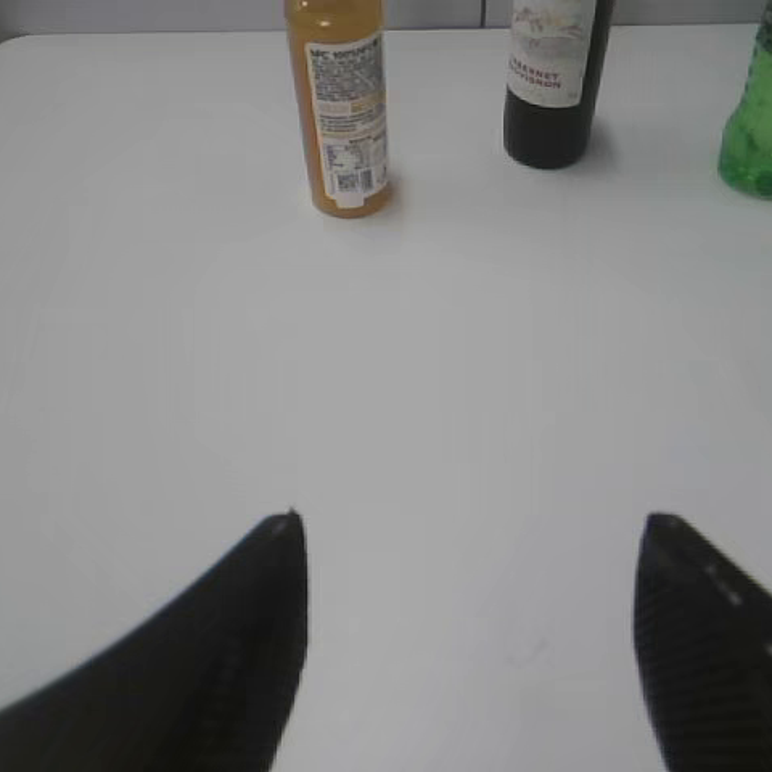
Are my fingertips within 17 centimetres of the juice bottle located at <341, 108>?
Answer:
no
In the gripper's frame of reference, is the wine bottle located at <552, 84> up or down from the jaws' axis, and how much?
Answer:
up by 6.3 centimetres
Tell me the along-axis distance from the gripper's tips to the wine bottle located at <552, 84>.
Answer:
41.7 centimetres
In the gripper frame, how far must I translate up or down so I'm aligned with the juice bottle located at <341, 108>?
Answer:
up by 5.1 centimetres
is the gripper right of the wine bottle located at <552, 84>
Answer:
no
